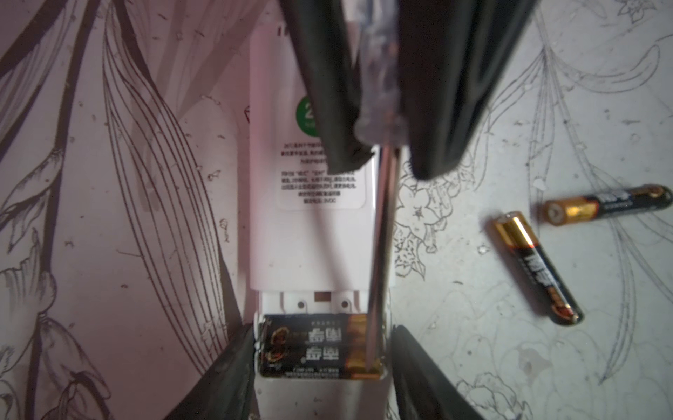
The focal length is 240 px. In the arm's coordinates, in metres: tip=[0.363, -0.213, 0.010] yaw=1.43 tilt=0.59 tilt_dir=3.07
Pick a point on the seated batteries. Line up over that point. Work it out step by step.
Seated batteries: pixel (320, 341)
Going straight down, the gripper lands at: (321, 341)
Error right in the picture ≈ 0.000 m
Error up in the picture ≈ 0.004 m
Picture right, in the arm's axes = (cos(yaw), sin(yaw)) = (cos(1.43), sin(1.43)) = (0.140, 0.990)
Picture up, in the arm's axes = (-sin(yaw), cos(yaw)) = (-0.990, 0.140)
Move = error right · picture right + error up · picture up = 0.000 · (0.140, 0.990) + 0.004 · (-0.990, 0.140) = (-0.004, 0.001) m
Goal = tip + move = (0.363, -0.213) + (-0.004, 0.001) = (0.359, -0.212) m
Length of the move = √((-0.004)² + 0.001²) = 0.004 m
Lined up before the move (within 0.02 m)? 0.004 < 0.02, so yes
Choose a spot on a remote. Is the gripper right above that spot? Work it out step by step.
Remote: pixel (313, 236)
Going straight down, the gripper lands at: (321, 341)
Error right in the picture ≈ -0.002 m
Error up in the picture ≈ 0.038 m
Picture right, in the arm's axes = (cos(yaw), sin(yaw)) = (cos(1.43), sin(1.43)) = (0.140, 0.990)
Picture up, in the arm's axes = (-sin(yaw), cos(yaw)) = (-0.990, 0.140)
Move = error right · picture right + error up · picture up = -0.002 · (0.140, 0.990) + 0.038 · (-0.990, 0.140) = (-0.038, 0.003) m
Goal = tip + move = (0.363, -0.213) + (-0.038, 0.003) = (0.325, -0.210) m
Length of the move = √((-0.038)² + 0.003²) = 0.038 m
Lined up (within 0.02 m)? 0.038 ≥ 0.02, so no
